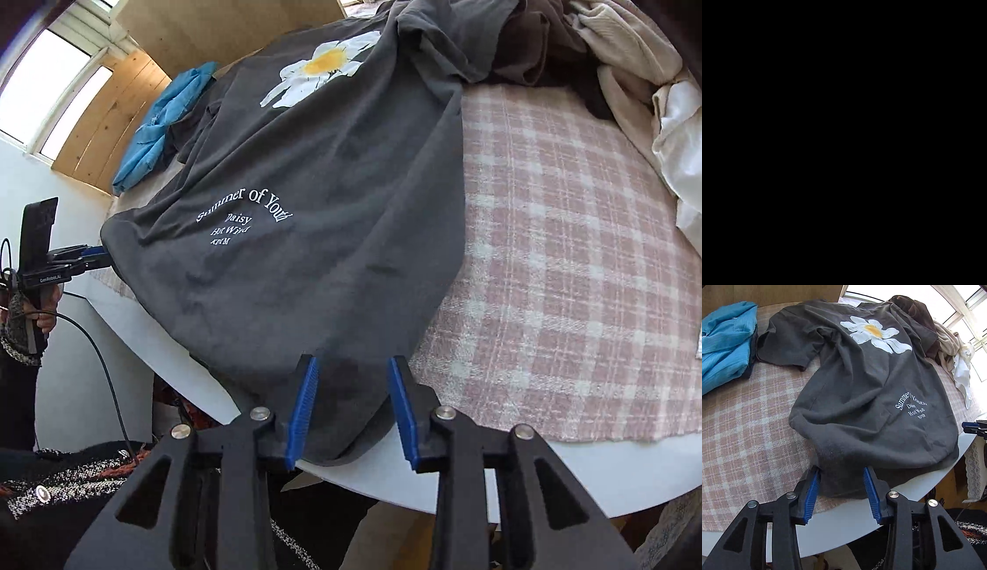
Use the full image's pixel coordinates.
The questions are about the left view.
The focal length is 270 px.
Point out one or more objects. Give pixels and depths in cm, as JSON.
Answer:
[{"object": "dark grey T-shirt", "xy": [306, 210], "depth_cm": 19.4}]

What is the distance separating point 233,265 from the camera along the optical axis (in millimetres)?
203

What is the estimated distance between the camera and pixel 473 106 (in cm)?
18.0

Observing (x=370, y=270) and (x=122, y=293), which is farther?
(x=122, y=293)

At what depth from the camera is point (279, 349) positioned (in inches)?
6.28

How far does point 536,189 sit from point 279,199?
19.8 cm

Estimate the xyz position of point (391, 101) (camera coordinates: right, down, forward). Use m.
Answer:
(0.035, -0.169, 0.195)

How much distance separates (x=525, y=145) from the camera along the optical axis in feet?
0.509

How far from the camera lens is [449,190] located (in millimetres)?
157

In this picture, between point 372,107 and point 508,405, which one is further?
point 372,107

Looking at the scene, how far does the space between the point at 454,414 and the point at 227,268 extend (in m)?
0.195

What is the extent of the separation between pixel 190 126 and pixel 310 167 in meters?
0.354

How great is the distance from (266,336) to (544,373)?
173 mm

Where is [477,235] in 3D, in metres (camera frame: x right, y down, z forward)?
(0.079, -0.035, 0.155)

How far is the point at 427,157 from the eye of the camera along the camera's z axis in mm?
155

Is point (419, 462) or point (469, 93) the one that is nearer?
point (419, 462)

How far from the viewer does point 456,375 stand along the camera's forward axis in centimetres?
14.1

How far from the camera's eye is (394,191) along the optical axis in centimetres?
17.6
